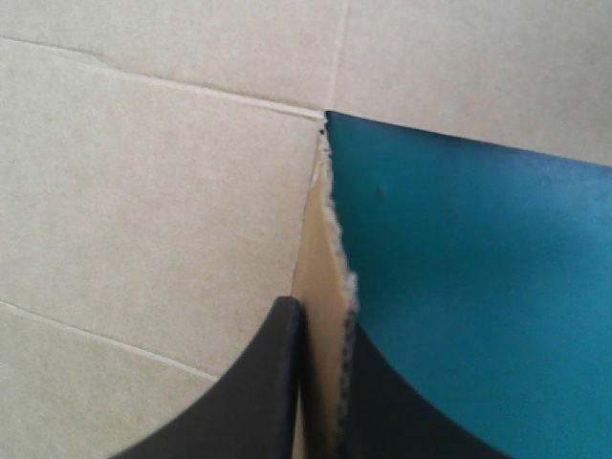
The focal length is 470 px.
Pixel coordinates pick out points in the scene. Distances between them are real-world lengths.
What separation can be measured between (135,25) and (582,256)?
151 millimetres

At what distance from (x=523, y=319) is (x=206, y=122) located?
11.6 cm

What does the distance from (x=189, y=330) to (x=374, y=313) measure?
7.1cm

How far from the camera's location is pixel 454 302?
14.8 cm

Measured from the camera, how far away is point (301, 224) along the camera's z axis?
15.5 centimetres

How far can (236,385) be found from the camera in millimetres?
79

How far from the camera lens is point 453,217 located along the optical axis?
0.462ft

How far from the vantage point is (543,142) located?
0.421ft

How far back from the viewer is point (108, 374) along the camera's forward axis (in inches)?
7.70

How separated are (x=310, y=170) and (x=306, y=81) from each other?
0.03 m

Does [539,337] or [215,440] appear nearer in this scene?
[215,440]

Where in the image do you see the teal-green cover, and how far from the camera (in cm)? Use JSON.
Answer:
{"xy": [478, 288], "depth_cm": 14.5}

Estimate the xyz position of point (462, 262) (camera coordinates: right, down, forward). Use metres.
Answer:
(0.048, 0.017, 0.144)

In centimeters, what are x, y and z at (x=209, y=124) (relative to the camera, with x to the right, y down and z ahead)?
(-3.1, -2.7, 15.4)

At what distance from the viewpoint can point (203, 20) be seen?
14.5cm

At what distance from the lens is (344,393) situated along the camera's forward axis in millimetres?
77

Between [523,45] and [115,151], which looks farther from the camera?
[115,151]

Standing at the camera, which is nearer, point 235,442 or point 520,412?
point 235,442
